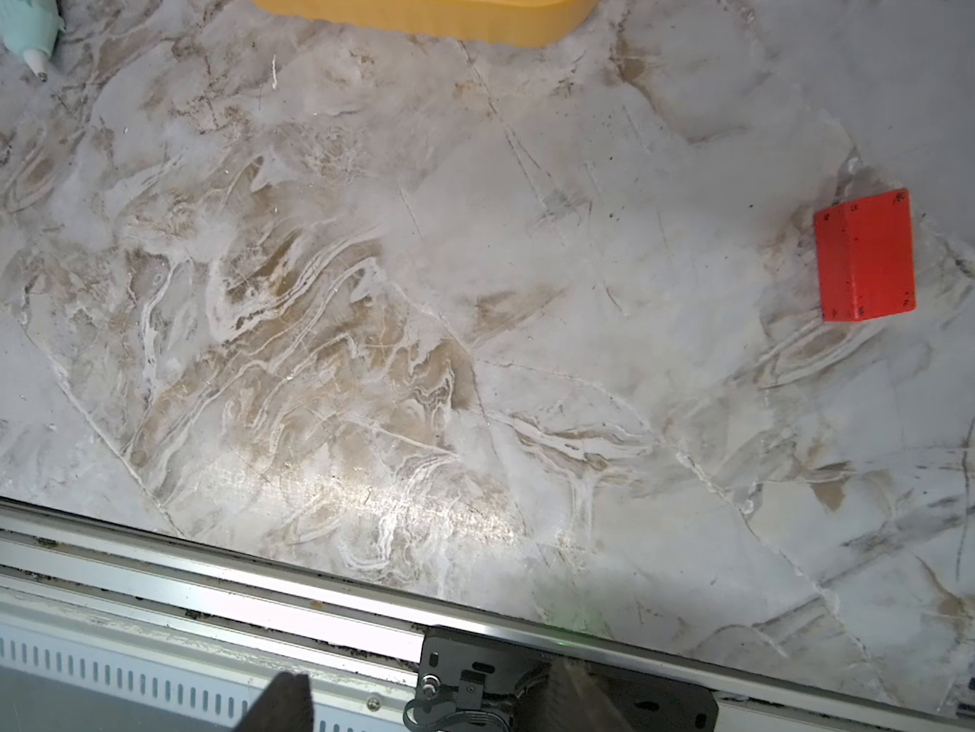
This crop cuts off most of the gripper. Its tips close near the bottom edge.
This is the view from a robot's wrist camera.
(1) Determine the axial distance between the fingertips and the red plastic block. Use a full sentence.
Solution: To be level with the red plastic block, the gripper must still advance 20.3 cm.
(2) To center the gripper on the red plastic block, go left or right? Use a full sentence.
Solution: Relative to the gripper, the red plastic block is on the right.
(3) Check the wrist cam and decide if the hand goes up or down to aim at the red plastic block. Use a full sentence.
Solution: In my own camera frame, to point at the red plastic block I have to go up.
